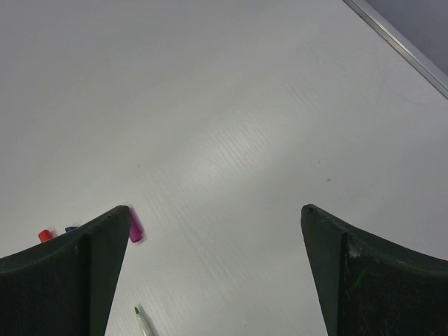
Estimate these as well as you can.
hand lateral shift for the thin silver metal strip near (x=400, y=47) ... right 7.6 in
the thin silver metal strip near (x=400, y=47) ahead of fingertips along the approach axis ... 8.5 in
